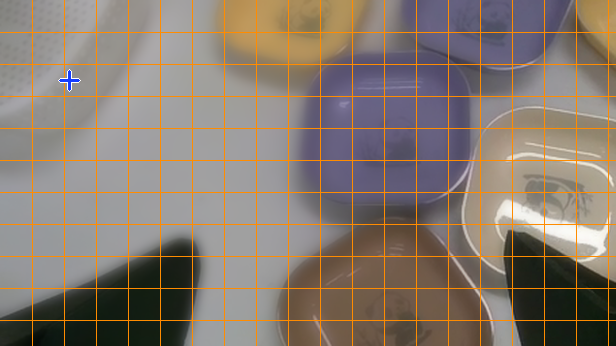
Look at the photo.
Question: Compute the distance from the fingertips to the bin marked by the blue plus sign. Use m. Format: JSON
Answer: {"answer_m": 0.427}

